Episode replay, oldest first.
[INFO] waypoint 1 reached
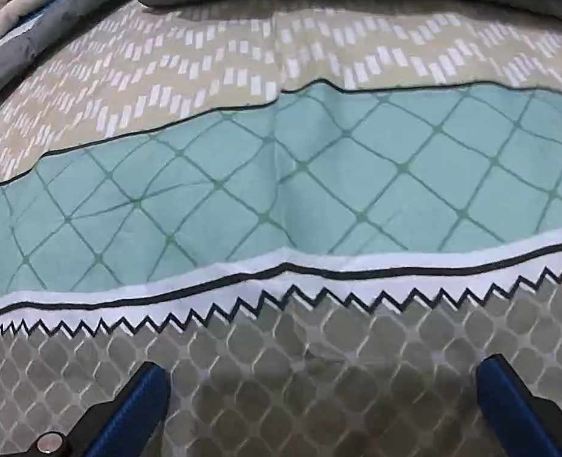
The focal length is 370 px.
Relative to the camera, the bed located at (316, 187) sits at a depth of 5.0 inches.
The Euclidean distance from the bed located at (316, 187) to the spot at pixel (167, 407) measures 3.4 inches.
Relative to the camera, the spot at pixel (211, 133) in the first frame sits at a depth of 6.0 inches.
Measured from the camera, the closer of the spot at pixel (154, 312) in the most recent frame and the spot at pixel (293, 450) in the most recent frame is the spot at pixel (293, 450) in the most recent frame.
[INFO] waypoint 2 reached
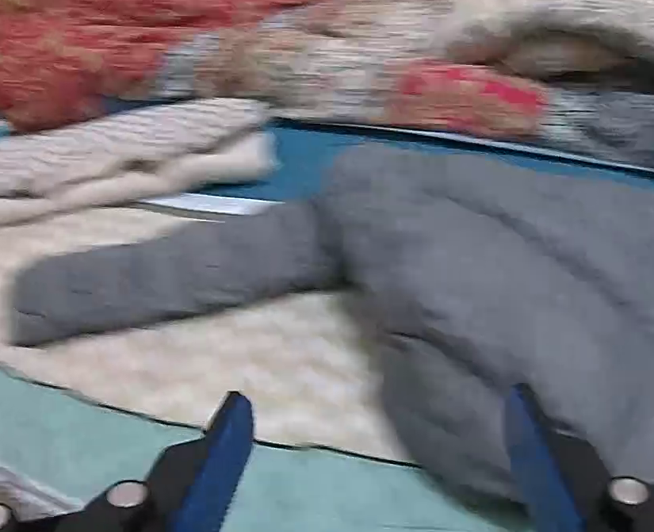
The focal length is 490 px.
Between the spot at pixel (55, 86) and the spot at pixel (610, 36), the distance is 40.3 inches.
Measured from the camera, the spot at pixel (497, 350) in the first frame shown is 3.5 inches away.
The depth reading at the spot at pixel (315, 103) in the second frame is 30.1 inches.
